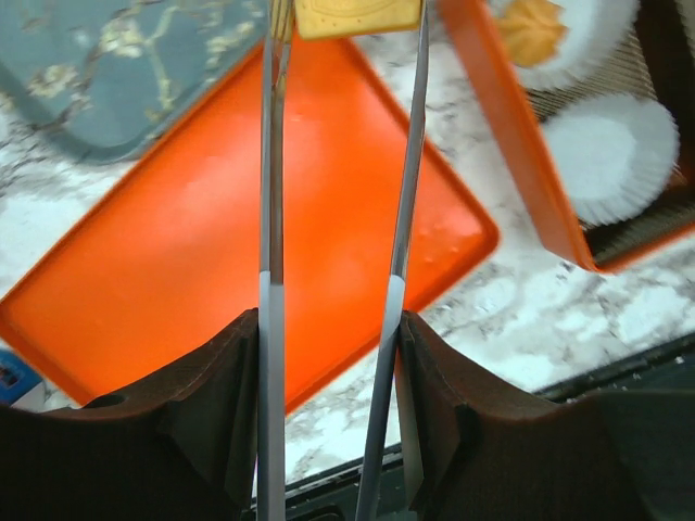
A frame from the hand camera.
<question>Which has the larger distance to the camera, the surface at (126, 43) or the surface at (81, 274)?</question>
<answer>surface at (81, 274)</answer>
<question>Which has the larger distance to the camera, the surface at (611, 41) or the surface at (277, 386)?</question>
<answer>surface at (611, 41)</answer>
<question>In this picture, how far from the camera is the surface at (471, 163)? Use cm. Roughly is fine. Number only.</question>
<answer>29</answer>
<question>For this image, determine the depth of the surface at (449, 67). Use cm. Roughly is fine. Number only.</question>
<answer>28</answer>
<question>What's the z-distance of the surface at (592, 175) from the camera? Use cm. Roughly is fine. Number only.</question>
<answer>29</answer>
